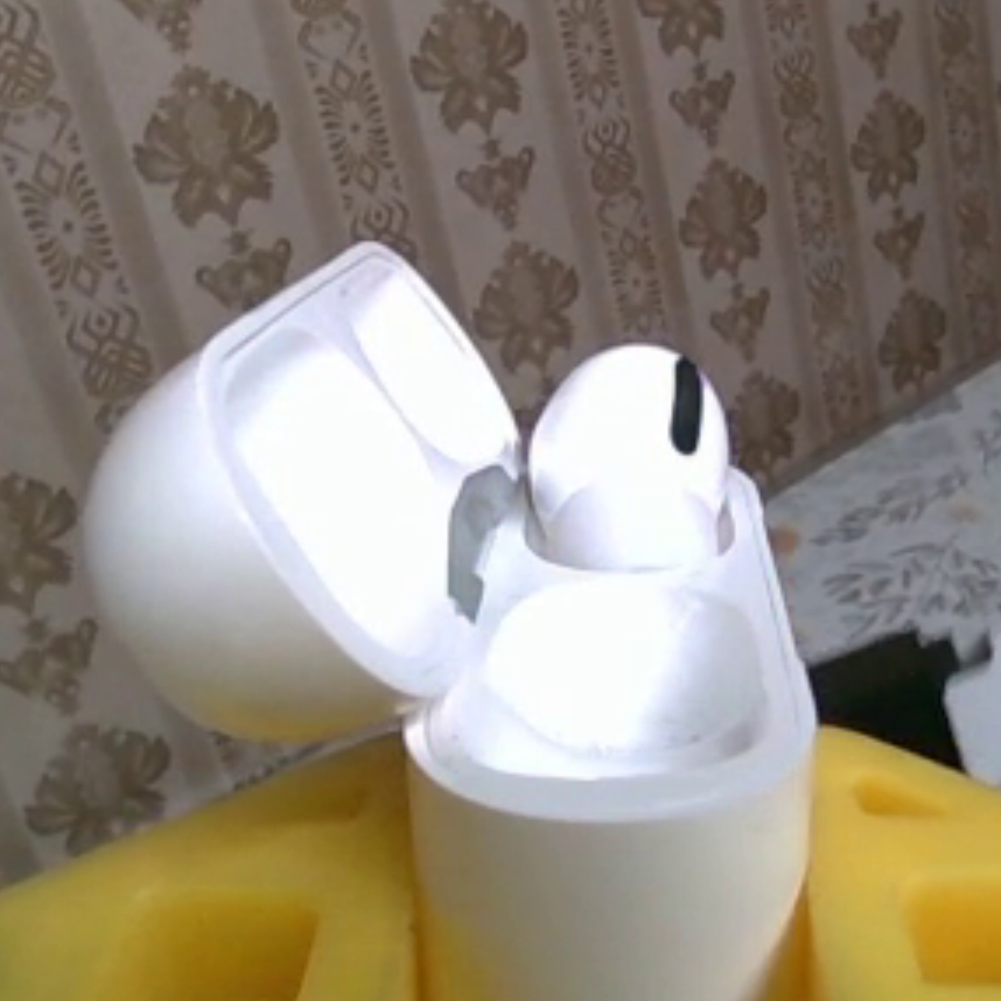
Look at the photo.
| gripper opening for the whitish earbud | 1.4 cm |
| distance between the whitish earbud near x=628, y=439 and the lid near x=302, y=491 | 3.1 cm |
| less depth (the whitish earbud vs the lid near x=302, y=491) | the lid |
